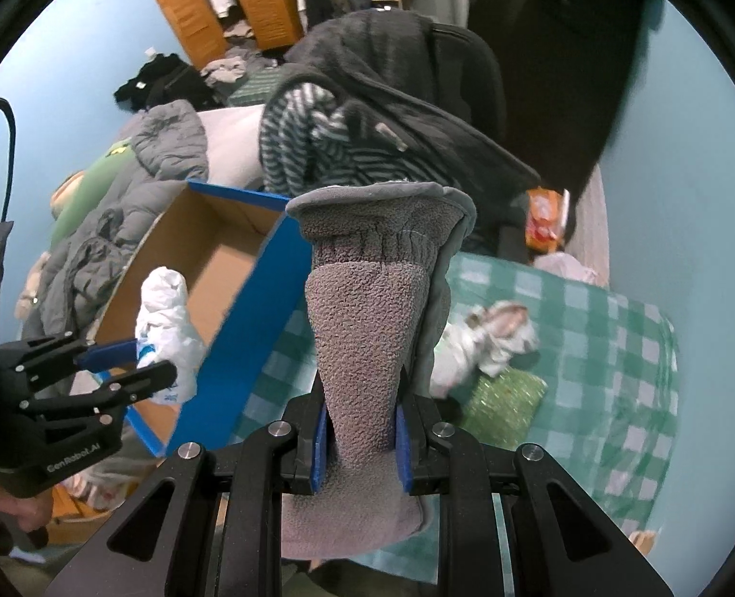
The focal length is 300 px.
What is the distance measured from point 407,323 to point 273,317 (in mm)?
255

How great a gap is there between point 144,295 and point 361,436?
0.177 metres

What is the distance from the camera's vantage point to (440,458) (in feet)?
0.234

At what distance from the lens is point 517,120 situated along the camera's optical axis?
0.738 meters

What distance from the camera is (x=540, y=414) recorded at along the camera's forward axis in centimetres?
26.4

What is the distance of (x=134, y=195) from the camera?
81.6 cm

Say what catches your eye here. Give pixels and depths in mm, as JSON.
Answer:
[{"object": "upright grey fleece glove", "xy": [368, 325], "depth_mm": 101}]

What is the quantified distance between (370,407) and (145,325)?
0.160 metres

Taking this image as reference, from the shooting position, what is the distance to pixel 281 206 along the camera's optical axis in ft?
1.011

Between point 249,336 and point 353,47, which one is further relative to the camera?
point 353,47

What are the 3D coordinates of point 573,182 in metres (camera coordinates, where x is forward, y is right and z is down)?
(0.836, 0.760, -0.426)

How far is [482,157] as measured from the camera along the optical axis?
1.263ft

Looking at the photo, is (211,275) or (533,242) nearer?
(211,275)

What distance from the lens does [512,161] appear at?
1.227 ft

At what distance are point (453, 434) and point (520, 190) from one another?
444 mm

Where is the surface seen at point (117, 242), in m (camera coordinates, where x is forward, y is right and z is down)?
(0.802, -0.931, -0.210)

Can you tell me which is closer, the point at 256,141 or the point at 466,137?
the point at 466,137

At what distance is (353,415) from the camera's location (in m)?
0.098
